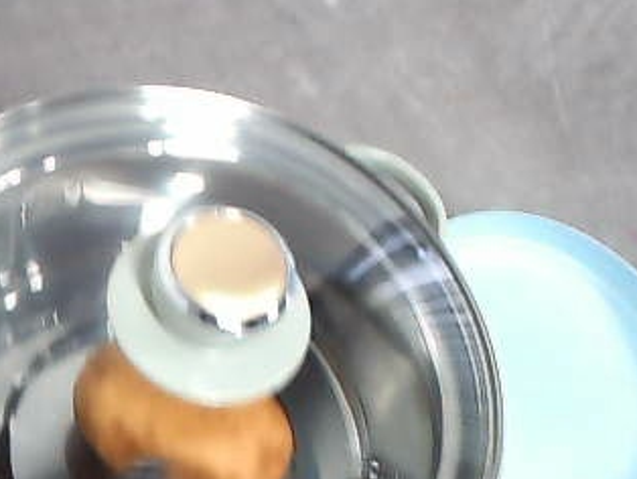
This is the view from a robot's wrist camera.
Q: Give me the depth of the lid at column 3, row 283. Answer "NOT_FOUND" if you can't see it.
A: 36.2 centimeters.
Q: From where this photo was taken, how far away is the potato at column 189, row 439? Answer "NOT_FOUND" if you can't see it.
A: 33.1 centimeters.
